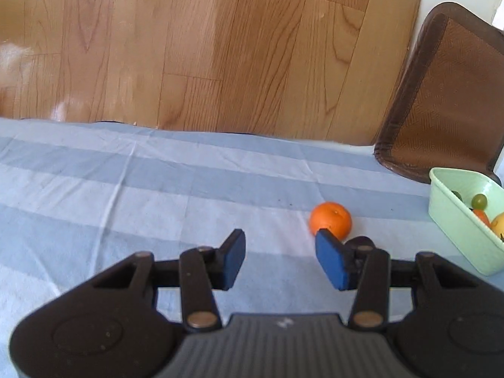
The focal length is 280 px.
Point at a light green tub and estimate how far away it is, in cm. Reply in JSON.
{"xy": [463, 231], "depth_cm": 27.2}
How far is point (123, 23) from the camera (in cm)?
30.3
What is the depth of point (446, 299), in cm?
6.1
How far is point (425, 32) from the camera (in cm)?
35.7
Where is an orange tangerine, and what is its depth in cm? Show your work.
Location: (331, 219)
Edges: (309, 216), (352, 223)
Size in the image = sqrt((352 - 309)^2 + (223 - 216)^2) = 44 px
Real size: about 3.9 cm
Depth = focal length * real size / size in the image = 280 * 3.9 / 44 = 24.8 cm
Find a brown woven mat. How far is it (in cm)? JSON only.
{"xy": [455, 92], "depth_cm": 43.0}
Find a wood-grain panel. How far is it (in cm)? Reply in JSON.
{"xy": [202, 16], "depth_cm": 32.4}
